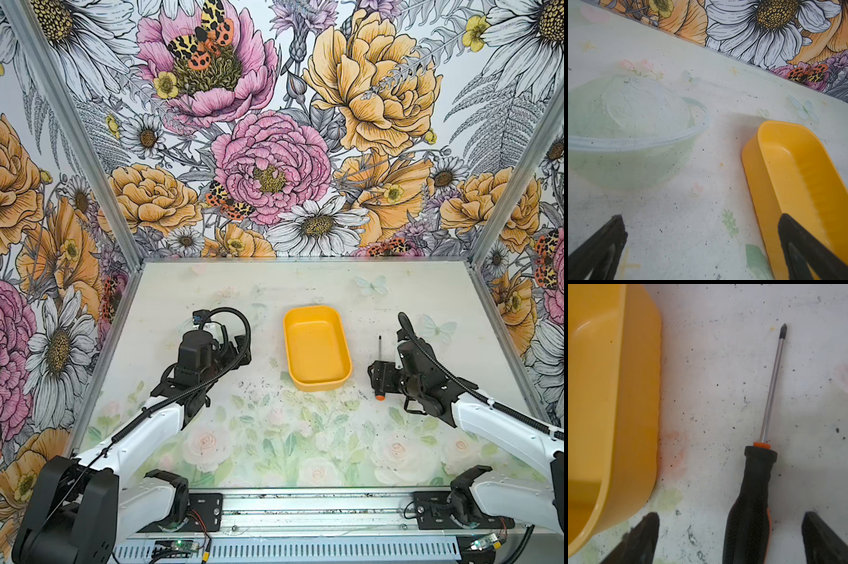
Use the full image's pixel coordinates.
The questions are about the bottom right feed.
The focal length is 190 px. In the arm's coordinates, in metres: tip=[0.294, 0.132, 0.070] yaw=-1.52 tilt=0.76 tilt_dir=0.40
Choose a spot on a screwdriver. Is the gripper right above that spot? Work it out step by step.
Screwdriver: at (754, 499)
Where the gripper would land: (745, 504)
Error right in the picture ≈ 0.006 m
Error up in the picture ≈ 0.004 m
Picture right, in the arm's axes = (cos(yaw), sin(yaw)) = (cos(-1.52), sin(-1.52)) = (0.051, -0.999)
Picture up, in the arm's axes = (-sin(yaw), cos(yaw)) = (0.999, 0.051)
Move = error right × picture right + error up × picture up = 0.006 × (0.051, -0.999) + 0.004 × (0.999, 0.051) = (0.004, -0.006) m
Target = tip + move = (0.294, 0.132) + (0.004, -0.006) = (0.298, 0.126) m
Length of the move = √(0.004² + (-0.006)²) = 0.007 m
Lined up (within 0.02 m)? 0.007 < 0.02, so yes
